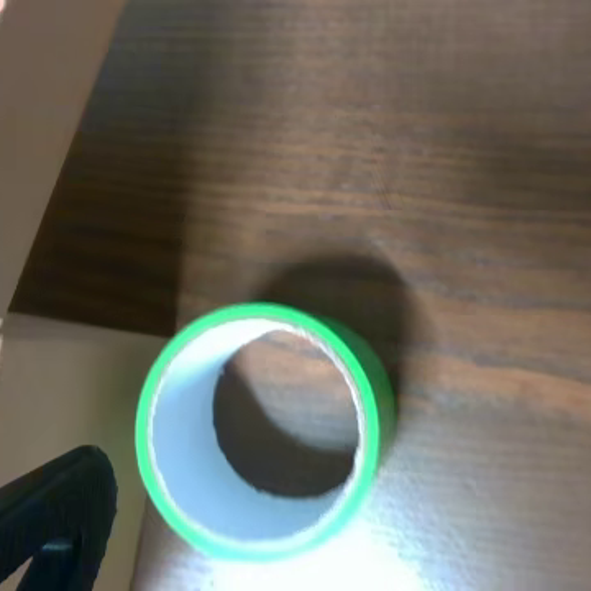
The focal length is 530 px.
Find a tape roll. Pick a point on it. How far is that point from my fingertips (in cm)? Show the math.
Where the fingertips would meet: at (365, 489), depth ≈ 9.5 cm
Tape roll: at (245, 524), depth ≈ 19.8 cm
Forward = object depth - fingertip depth = 19.8 - 9.5 = 10.3 cm
Right of the fingertips ≈ -4.5 cm
Down from the fingertips ≈ 5.2 cm
Total distance = √(forward² + right² + down²) = √(10.3² + (-4.5)² + 5.2²) = 12.4 cm
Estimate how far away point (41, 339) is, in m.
0.163
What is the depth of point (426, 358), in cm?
22.5
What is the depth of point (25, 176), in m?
0.156
